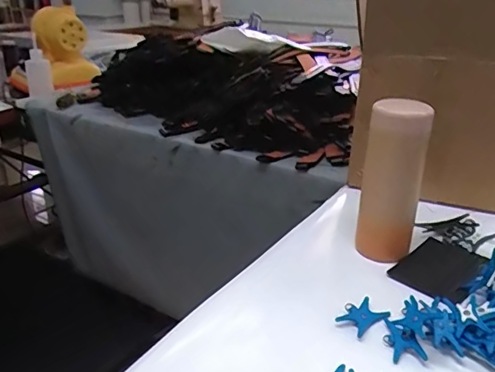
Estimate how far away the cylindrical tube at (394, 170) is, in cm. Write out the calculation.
Endpoints: (406, 99), (378, 262)
Physical size ≈ 17.8 cm
Size in the image = sqrt((406 - 378)^2 + (262 - 99)^2) = 165 px
Focal length ≈ 480 px
Distance from the camera = focal length * physical size / size in the image = 480 * 17.8 / 165 = 51.8 cm
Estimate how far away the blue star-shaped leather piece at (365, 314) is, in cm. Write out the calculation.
Endpoints: (335, 320), (390, 314)
Physical size ≈ 5.2 cm
Size in the image = sqrt((390 - 335)^2 + (320 - 314)^2) = 55 px
Distance from the camera = focal length * physical size / size in the image = 480 * 5.2 / 55 = 45.4 cm
